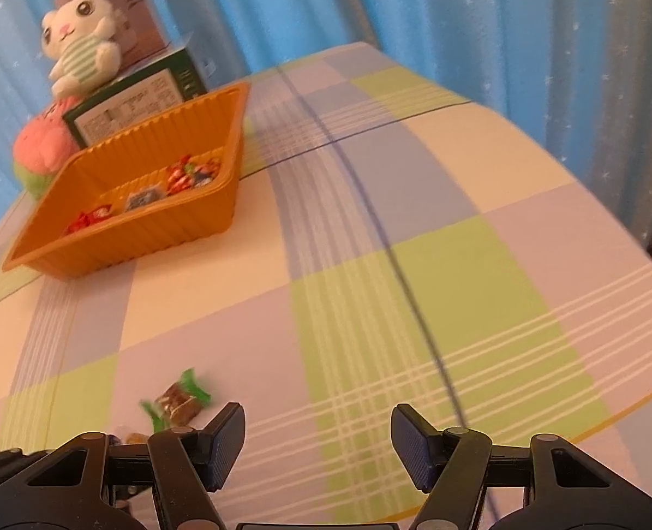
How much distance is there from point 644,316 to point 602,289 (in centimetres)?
3.3

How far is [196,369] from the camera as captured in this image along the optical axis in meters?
0.254

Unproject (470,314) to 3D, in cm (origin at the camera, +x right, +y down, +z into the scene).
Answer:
(8.5, 2.7, 23.0)

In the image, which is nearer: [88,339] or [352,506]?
[352,506]

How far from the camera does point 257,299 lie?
0.934 ft

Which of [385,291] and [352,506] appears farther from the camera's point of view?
[385,291]

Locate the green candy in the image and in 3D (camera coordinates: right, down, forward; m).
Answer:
(180, 400), at (-0.087, 0.079, 0.224)

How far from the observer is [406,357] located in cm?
22.1

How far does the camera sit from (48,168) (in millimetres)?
535

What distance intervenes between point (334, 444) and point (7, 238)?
0.671 m

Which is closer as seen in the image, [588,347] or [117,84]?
[588,347]

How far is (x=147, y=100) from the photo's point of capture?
1.608 ft

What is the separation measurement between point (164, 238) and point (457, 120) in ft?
1.008

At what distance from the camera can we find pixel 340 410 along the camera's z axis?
209mm

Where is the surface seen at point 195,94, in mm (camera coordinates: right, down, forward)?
(-174, -237, 506)

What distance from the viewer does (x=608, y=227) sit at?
244 mm

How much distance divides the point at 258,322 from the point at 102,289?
0.616ft

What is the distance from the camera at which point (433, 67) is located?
81.2 cm

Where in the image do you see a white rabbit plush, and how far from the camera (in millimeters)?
(78, 40), 435 millimeters

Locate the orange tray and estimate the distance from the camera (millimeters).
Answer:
(143,242), 344 millimeters
